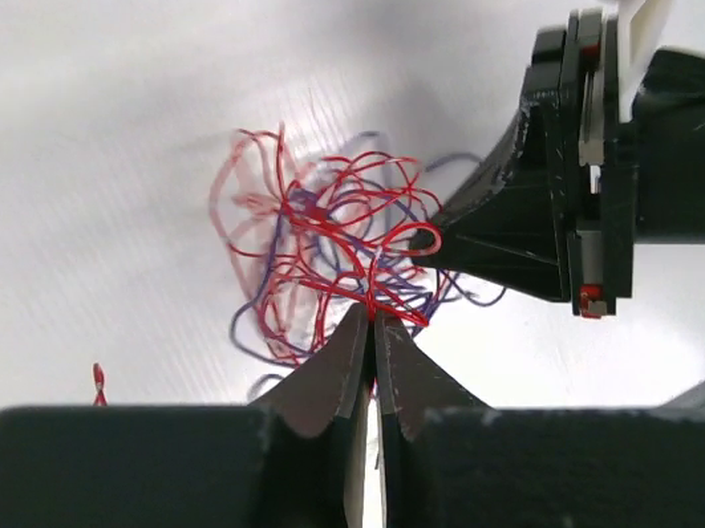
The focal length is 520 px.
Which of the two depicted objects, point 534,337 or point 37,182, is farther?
point 534,337

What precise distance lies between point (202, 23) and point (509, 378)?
10.25 inches

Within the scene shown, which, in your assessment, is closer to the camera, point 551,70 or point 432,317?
point 551,70

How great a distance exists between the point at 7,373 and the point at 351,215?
0.184m

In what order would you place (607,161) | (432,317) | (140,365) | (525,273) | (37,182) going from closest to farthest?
(607,161) < (525,273) < (37,182) < (140,365) < (432,317)

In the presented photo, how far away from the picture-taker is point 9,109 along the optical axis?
23.6cm

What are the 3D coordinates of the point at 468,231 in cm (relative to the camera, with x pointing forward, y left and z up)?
(22.5, -4.9, 1.4)

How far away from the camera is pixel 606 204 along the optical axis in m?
0.159

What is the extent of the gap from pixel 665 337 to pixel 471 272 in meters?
0.193

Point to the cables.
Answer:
(335, 240)

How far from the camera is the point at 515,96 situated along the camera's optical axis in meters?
0.288

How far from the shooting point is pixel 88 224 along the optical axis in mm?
251

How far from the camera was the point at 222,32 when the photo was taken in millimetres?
249

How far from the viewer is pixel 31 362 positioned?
0.843 feet

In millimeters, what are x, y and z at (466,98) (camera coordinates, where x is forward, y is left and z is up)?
(282, -61, 90)

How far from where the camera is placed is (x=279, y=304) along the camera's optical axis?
0.279 meters

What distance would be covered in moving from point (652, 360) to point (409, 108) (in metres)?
0.237

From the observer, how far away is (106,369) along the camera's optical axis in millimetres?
266
